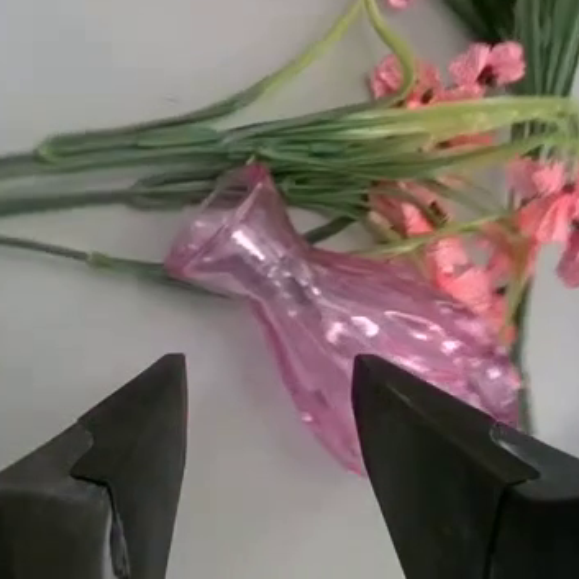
[request] Relative move from jaws to the purple vase at column 341, row 305 in centimetres?
[reply] 2 cm to the right, 1 cm up, 3 cm forward
[request] In this wrist-cam shot, is the pink blossom at column 491, row 64 on the left or the right side of the fingers?
[reply] Right
[request] How much more forward travel do the fingers need to be level with the pink blossom at column 491, row 64 in centimetres?
[reply] 12 cm
